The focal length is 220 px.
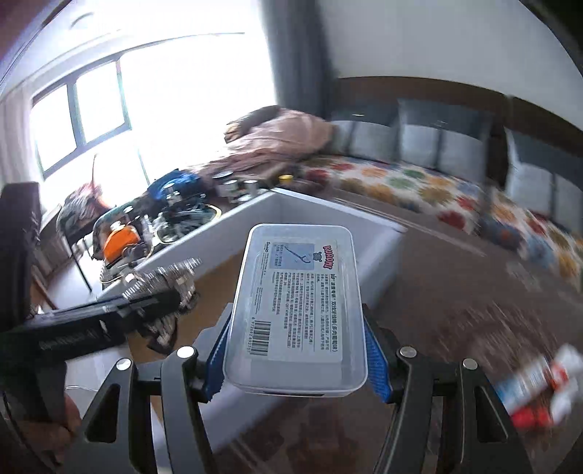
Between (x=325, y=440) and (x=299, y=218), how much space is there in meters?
0.421

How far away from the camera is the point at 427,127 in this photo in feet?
3.111

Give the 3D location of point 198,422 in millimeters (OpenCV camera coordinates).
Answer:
(-29, 51, 47)

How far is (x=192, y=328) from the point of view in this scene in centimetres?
33.9

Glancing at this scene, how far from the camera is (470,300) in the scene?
11.83 inches

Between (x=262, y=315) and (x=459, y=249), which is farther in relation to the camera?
(x=459, y=249)

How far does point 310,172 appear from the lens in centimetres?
113.2

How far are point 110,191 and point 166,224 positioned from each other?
8.075 ft

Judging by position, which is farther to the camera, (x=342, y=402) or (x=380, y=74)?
(x=380, y=74)

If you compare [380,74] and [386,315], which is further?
[380,74]

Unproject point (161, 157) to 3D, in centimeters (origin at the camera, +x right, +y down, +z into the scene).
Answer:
(-176.3, -123.0, 240.3)

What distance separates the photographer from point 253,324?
93 millimetres

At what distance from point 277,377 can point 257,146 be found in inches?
49.38

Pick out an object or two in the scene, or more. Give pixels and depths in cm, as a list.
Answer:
- sofa (419, 182): 89.1 cm

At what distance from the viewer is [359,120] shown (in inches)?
48.08

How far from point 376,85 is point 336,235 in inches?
64.10

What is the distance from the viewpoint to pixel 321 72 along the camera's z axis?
1360 mm

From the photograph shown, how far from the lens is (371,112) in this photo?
1.185 m
